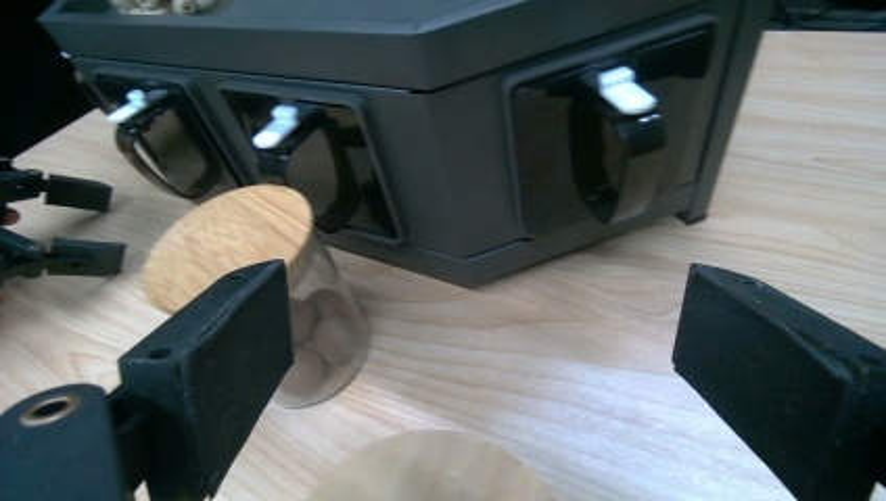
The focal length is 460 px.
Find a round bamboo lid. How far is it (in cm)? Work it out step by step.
Position in the image: (247, 228)
Edge pixels: (146, 271), (311, 212)
Span in pixels = sqrt((311 - 146)^2 + (271 - 212)^2) = 175 px
Physical span: about 6.6 cm
Distance from the camera = focal length * physical span / span in pixels = 460 * 6.6 / 175 = 17.3 cm
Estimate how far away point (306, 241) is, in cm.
16.8
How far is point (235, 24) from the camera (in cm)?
18.1
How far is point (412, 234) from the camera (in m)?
0.228
